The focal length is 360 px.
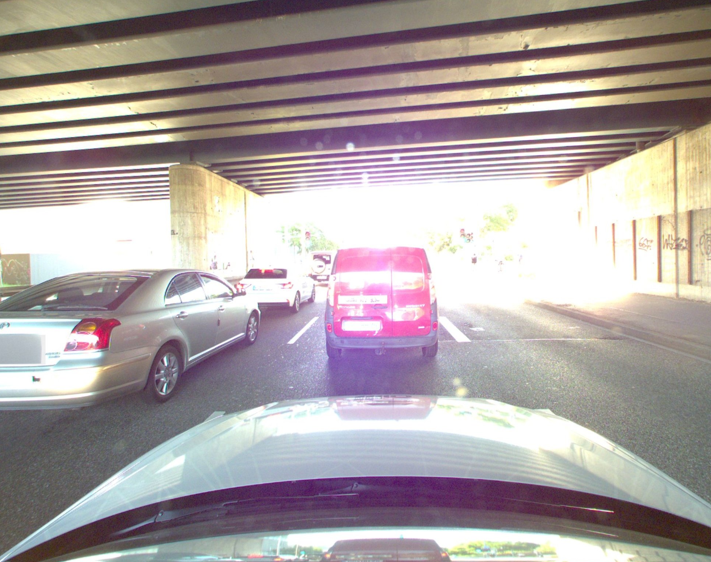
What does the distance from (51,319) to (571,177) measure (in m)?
19.7

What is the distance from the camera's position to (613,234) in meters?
12.3

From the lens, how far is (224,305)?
550 centimetres

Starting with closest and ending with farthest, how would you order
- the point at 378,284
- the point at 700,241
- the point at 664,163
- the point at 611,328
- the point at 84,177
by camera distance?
1. the point at 378,284
2. the point at 611,328
3. the point at 700,241
4. the point at 664,163
5. the point at 84,177

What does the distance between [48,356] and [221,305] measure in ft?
7.49

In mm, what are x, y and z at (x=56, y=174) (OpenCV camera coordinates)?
(-11855, -4254, 14767)

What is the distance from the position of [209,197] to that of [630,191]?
48.8 ft

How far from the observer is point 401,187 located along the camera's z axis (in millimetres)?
18632

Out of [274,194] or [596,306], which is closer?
[596,306]

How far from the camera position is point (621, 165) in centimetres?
1167

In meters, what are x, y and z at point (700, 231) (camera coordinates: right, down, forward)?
(9.19, -1.29, 8.84)

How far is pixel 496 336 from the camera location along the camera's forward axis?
6.79 meters

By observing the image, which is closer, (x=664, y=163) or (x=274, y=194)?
(x=664, y=163)

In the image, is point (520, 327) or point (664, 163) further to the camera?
point (664, 163)

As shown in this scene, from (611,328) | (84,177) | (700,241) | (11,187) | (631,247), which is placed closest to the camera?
(611,328)

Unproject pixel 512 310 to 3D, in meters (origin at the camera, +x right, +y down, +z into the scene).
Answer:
(4.50, 0.82, 9.92)

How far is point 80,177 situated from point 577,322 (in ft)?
62.5

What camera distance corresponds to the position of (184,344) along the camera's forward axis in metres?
4.54

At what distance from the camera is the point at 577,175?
16.7 metres

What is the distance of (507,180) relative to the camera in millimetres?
17404

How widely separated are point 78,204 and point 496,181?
24.9 meters

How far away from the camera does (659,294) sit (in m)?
10.4

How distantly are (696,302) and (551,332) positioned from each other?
5.21 meters
